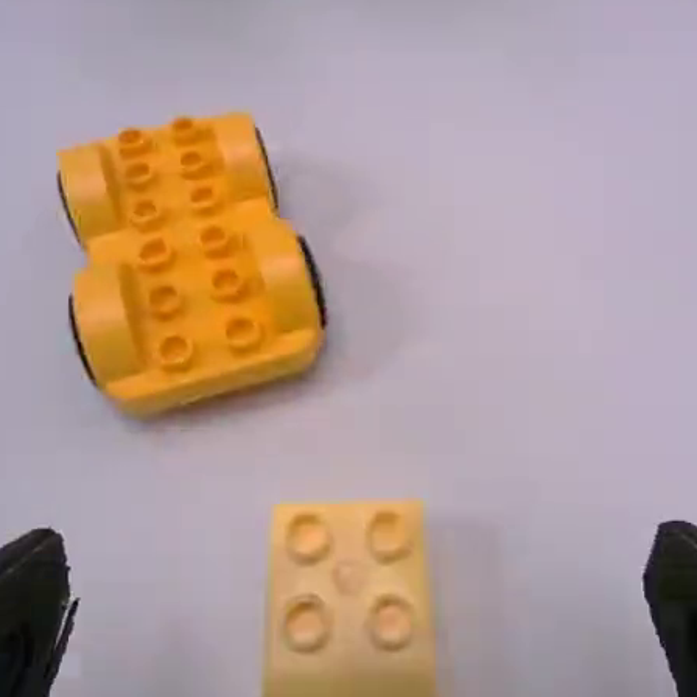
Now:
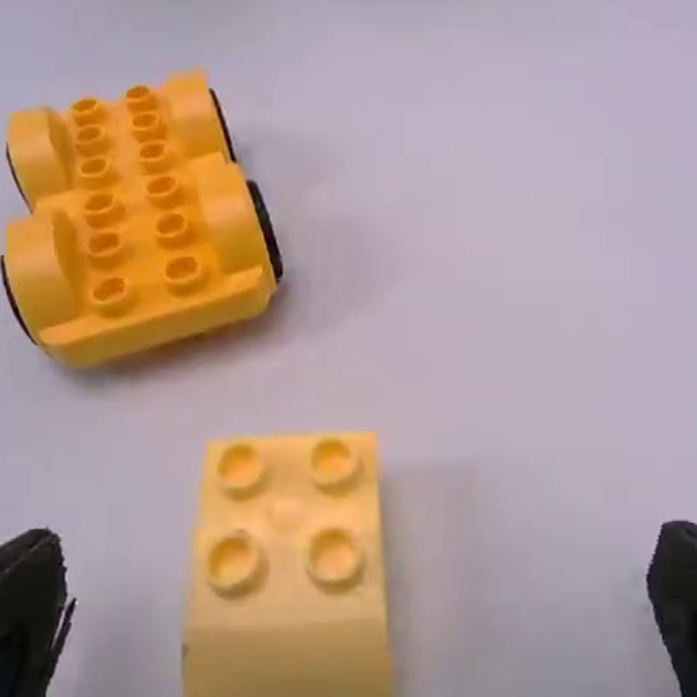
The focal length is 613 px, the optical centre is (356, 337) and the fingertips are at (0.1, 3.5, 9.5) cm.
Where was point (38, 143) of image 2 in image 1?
[92, 184]
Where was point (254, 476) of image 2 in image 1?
[319, 543]
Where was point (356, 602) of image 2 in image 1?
[409, 659]
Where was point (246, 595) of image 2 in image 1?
[317, 650]
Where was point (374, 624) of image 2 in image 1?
[427, 680]
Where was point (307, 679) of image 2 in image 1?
out of view
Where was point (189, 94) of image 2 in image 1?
[235, 133]
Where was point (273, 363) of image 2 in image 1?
[320, 412]
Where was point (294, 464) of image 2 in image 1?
[354, 533]
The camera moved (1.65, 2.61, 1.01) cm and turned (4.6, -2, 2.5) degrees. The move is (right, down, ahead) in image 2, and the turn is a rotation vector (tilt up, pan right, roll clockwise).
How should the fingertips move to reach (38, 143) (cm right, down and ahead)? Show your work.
Match in image 1: (92, 184)
Lens distortion: small
With the camera's turn undone = (92, 184) rotated by (-4.6, 2, -2.5) degrees = (116, 248)
Shift in y = 248 - 143 = 105 px
Pixels from centre = 248 - 337 = -89 px
Depth = (focal length × move down - pixels from centre × move ahead) / shift = (613 × 2.61 - (-89) × 1.01) / 105 = (1599.93 - (-89.89)) / 105 = 1689.82 / 105 = 16.1 cm
Right of the camera = (x - centre x) × depth / focal length = (38 - 356) × 16.1 / 613 = -8.4 cm
Down from the camera = (y - centre y) × depth / focal length = (143 - 337) × 16.1 / 613 = -5.1 cm
Offset = (right, down, depth) - fingertips = (-8.4, -5.1, 16.1) - (0.1, 3.5, 9.5) = (-8.5, -8.6, 6.6) cm
Between the fingers? no
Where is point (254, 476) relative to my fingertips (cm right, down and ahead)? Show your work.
Match in image 1: (319, 543)
Lens distortion: small
With the camera's turn undone = (319, 543) rotated by (-4.6, 2, -2.5) degrees = (350, 600)
Shift in y = 600 - 476 = 124 px
Pixels from centre = 600 - 337 = 263 px
Depth = (focal length × move down - pixels from centre × move ahead) / shift = (613 × 2.61 - 263 × 1.01) / 124 = (1599.93 - 265.63) / 124 = 1334.3 / 124 = 10.8 cm
Right of the camera = (x - centre x) × depth / focal length = (254 - 356) × 10.8 / 613 = -1.8 cm
Down from the camera = (y - centre y) × depth / focal length = (476 - 337) × 10.8 / 613 = 2.4 cm
Offset = (right, down, depth) - fingertips = (-1.8, 2.4, 10.8) - (0.1, 3.5, 9.5) = (-1.9, -1.1, 1.3) cm
Between the fingers? no
